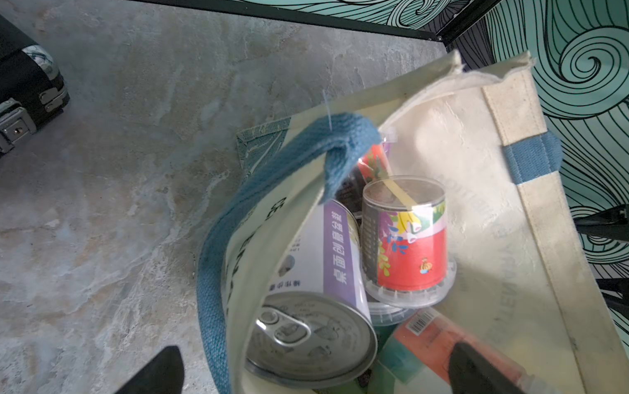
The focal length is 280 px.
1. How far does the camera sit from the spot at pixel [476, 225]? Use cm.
The spot at pixel [476, 225] sits about 30.0 centimeters away.
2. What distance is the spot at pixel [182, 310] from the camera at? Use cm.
24.9 centimeters, roughly.
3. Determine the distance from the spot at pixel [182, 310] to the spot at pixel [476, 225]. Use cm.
They're about 30.4 centimeters apart.
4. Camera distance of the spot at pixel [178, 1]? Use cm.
Depth: 34.4 centimeters.
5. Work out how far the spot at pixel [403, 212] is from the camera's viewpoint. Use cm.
The depth is 17.4 centimeters.
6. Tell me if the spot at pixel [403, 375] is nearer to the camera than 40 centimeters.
Yes.
